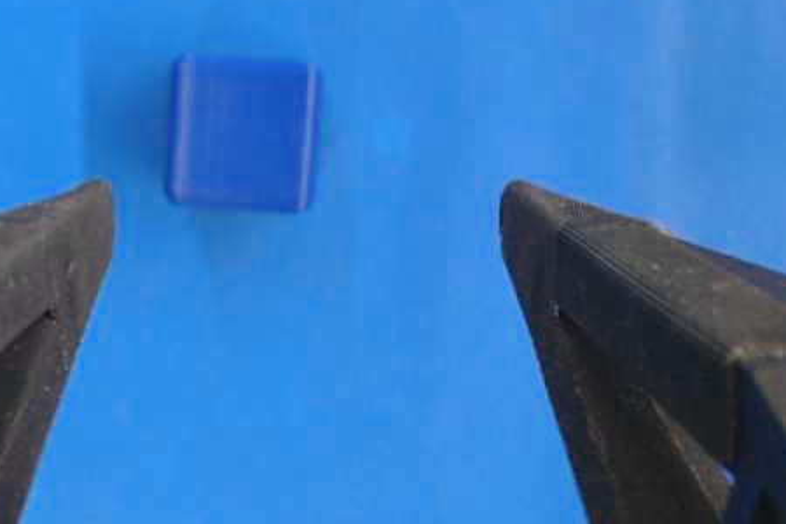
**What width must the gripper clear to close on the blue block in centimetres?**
4.0cm

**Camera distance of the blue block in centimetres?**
29.8cm

